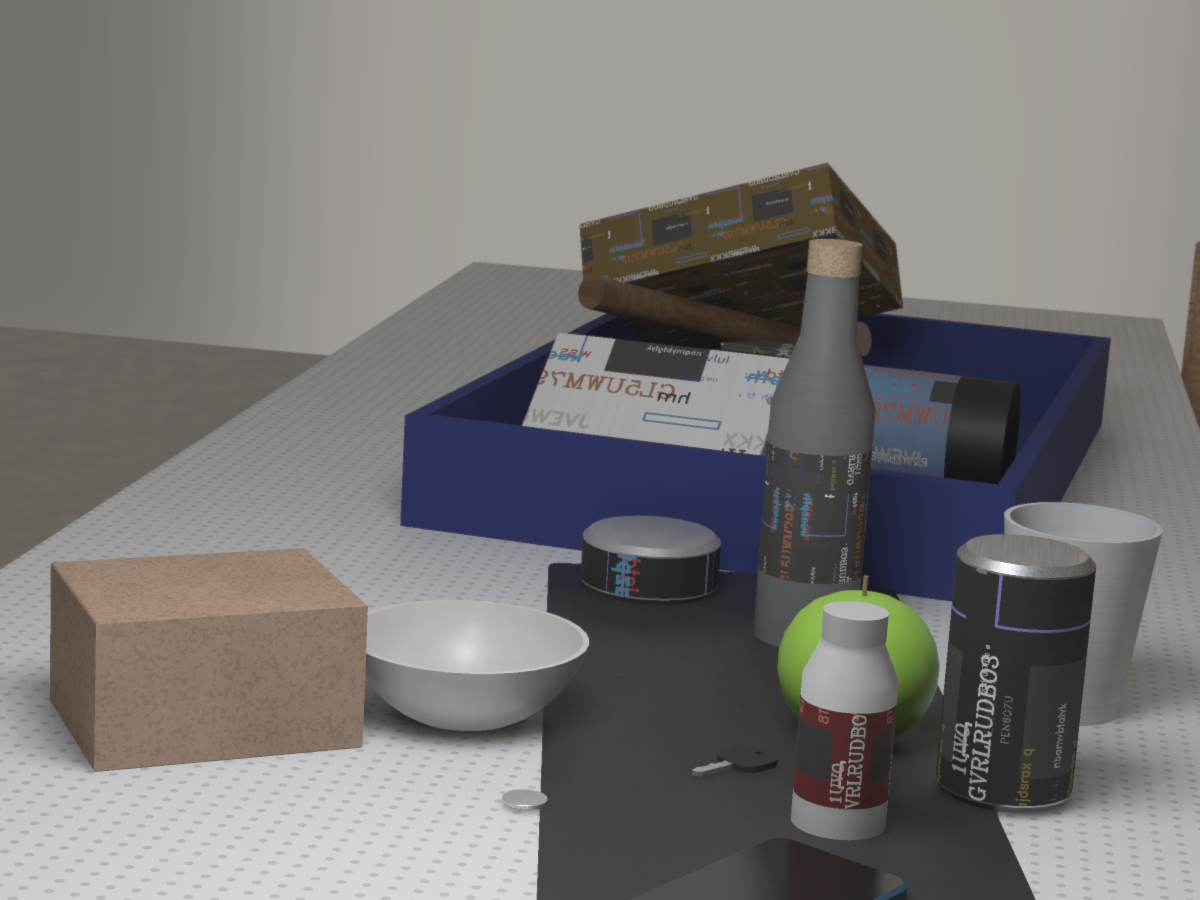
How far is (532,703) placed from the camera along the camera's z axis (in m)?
1.226

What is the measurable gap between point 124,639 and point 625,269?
30.89 inches

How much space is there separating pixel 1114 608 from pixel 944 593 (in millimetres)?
246

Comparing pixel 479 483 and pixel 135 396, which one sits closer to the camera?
pixel 479 483

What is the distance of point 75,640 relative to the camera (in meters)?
1.187

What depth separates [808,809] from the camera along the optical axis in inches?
44.52

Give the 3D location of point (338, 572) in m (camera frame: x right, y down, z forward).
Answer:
(-0.161, 0.075, 1.512)

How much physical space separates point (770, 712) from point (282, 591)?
270 millimetres

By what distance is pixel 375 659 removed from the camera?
1.215 m

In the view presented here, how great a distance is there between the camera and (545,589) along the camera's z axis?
4.928 feet

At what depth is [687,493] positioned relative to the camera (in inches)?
61.58

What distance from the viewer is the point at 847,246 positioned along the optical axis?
137.1 cm

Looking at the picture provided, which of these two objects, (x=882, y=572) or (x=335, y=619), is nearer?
(x=335, y=619)

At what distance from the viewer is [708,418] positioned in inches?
64.37

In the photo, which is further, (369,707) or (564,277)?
(564,277)

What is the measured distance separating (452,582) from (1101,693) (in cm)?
41.2

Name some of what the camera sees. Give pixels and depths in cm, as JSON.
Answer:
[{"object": "can", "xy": [650, 560], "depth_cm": 146.7}]

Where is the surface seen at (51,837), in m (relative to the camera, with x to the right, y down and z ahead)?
(-0.241, 0.170, 1.081)
